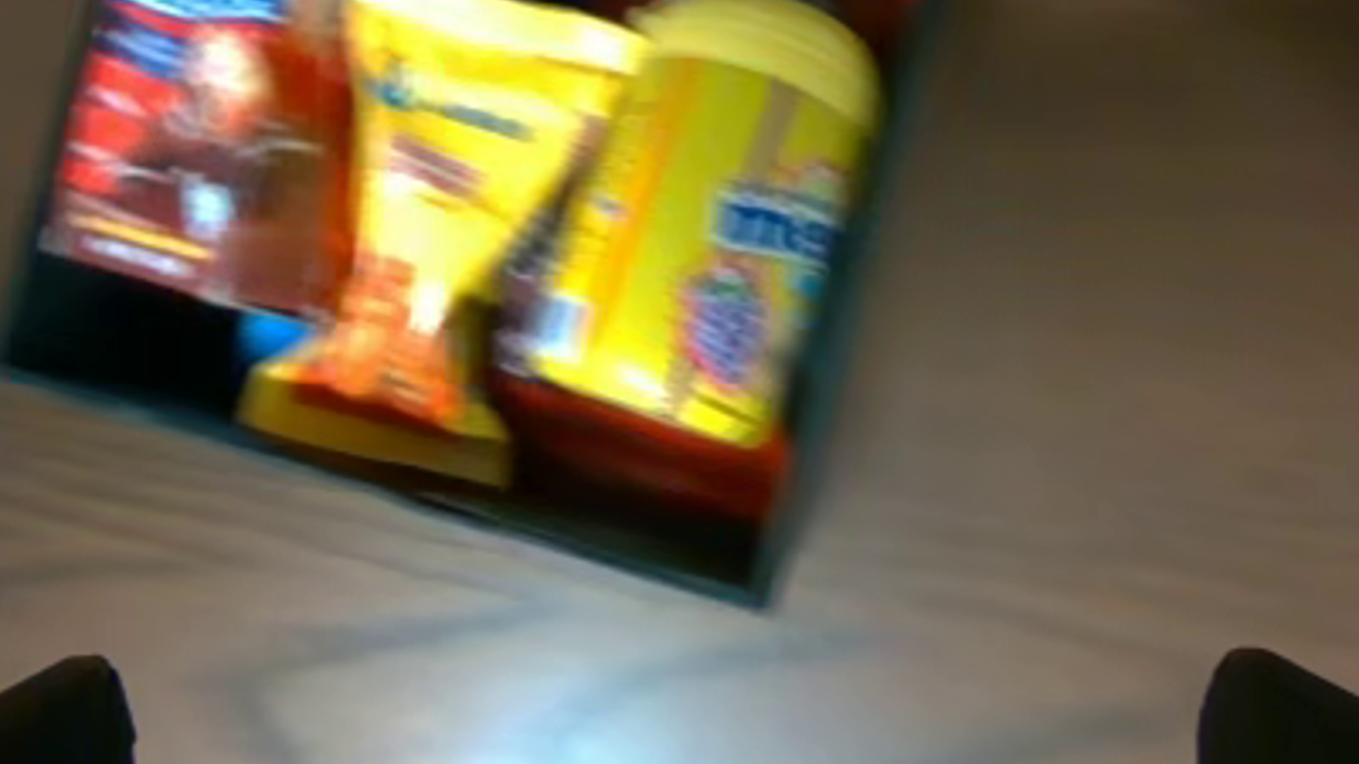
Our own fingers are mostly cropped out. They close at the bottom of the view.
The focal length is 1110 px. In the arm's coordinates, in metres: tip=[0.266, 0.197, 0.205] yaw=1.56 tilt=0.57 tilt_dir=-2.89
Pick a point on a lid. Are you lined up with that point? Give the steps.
Lid: pixel (755, 32)
Where the gripper would land: (785, 557)
Error right in the picture ≈ 0.000 m
Error up in the picture ≈ 0.118 m
Picture right, in the arm's axes = (cos(yaw), sin(yaw)) = (cos(1.56), sin(1.56)) = (0.011, 1.000)
Picture up, in the arm's axes = (-sin(yaw), cos(yaw)) = (-1.000, 0.011)
Move = error right × picture right + error up × picture up = 0.000 × (0.011, 1.000) + 0.118 × (-1.000, 0.011) = (-0.118, 0.001) m
Target = tip + move = (0.266, 0.197) + (-0.118, 0.001) = (0.148, 0.198) m
Length of the move = √((-0.118)² + 0.001²) = 0.118 m
Lined up (within 0.02 m)? 0.118 ≥ 0.02, so no
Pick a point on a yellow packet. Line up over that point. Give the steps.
Yellow packet: pixel (494, 73)
Where the gripper would land: (785, 557)
Error right in the picture ≈ -0.061 m
Error up in the picture ≈ 0.115 m
Picture right, in the arm's axes = (cos(yaw), sin(yaw)) = (cos(1.56), sin(1.56)) = (0.011, 1.000)
Picture up, in the arm's axes = (-sin(yaw), cos(yaw)) = (-1.000, 0.011)
Move = error right × picture right + error up × picture up = -0.061 × (0.011, 1.000) + 0.115 × (-1.000, 0.011) = (-0.116, -0.060) m
Target = tip + move = (0.266, 0.197) + (-0.116, -0.060) = (0.150, 0.137) m
Length of the move = √((-0.116)² + (-0.060)²) = 0.131 m
Lined up before the move (within 0.02 m)? 0.131 ≥ 0.02, so no
